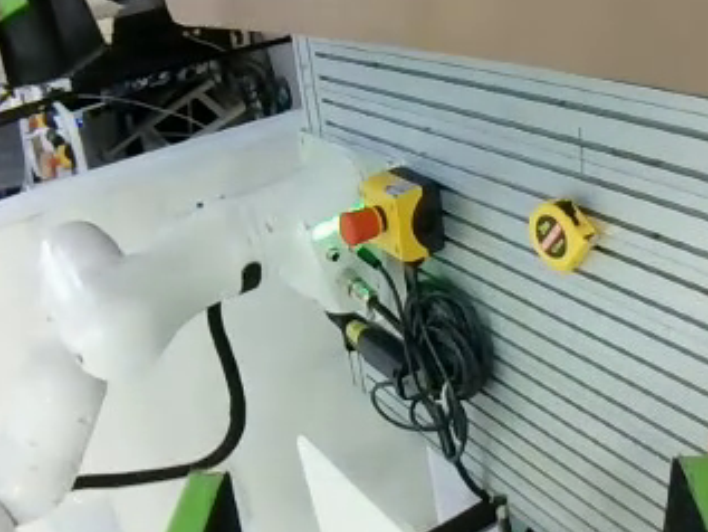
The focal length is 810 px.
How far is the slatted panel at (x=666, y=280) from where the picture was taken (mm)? 611
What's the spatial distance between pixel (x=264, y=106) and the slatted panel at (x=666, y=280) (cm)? 276.6
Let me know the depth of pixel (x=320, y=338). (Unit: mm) 2067
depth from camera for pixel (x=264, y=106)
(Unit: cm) 322.8
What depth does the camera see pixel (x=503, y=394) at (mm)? 897
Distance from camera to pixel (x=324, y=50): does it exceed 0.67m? Yes.
